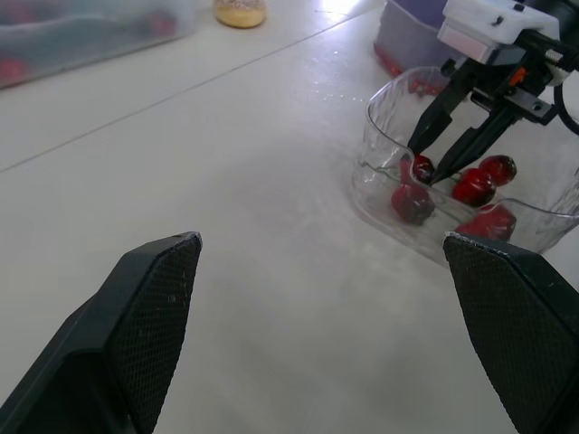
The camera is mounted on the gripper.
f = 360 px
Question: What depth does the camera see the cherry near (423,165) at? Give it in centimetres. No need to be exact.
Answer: About 29 centimetres.

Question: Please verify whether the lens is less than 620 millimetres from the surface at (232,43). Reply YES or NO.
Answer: YES.

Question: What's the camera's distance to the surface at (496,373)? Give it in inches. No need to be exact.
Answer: About 3 inches.

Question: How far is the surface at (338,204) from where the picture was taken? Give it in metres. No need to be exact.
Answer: About 0.28 metres.

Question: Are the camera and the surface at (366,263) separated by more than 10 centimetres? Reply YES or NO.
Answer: YES.

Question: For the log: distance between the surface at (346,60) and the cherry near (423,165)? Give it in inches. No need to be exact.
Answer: About 10 inches.

